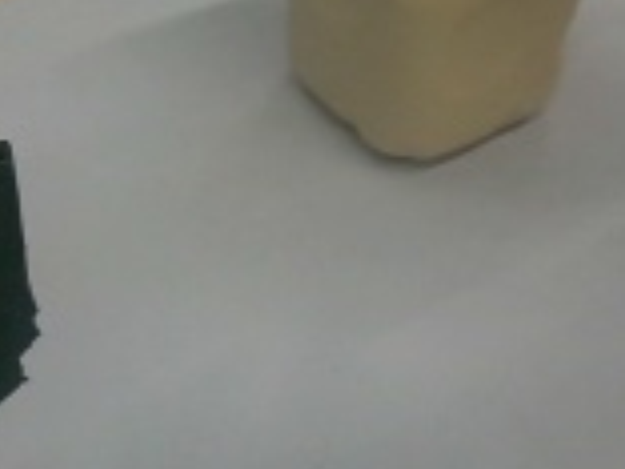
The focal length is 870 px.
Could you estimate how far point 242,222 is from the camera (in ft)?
0.931

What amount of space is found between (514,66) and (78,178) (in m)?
0.151

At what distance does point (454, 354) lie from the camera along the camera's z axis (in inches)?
9.82

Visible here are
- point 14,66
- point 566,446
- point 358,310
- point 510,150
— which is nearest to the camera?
point 566,446

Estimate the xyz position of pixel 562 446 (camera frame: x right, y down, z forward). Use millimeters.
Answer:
(66, 56, 231)

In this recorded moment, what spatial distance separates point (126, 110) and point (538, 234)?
15.4 cm

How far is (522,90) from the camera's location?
29.7 centimetres

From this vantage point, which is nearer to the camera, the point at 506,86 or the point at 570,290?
the point at 570,290

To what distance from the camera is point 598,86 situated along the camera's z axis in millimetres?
335

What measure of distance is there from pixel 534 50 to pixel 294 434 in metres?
0.148

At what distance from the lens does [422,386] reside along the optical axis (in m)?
0.243

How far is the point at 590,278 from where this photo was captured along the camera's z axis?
269 mm

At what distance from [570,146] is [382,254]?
3.52 inches

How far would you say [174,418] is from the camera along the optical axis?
0.236 meters

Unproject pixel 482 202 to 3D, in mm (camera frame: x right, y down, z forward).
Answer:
(58, -11, 291)

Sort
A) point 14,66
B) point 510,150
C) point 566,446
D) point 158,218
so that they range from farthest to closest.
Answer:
1. point 14,66
2. point 510,150
3. point 158,218
4. point 566,446

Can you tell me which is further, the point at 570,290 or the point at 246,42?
the point at 246,42

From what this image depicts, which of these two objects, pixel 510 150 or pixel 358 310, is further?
pixel 510 150

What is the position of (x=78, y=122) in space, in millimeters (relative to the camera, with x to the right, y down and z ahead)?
(-83, -41, 316)

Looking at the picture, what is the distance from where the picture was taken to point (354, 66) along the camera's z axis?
0.924ft

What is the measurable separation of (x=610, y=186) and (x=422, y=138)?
0.230 feet

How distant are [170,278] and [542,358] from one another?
0.368 feet

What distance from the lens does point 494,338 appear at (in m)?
0.254
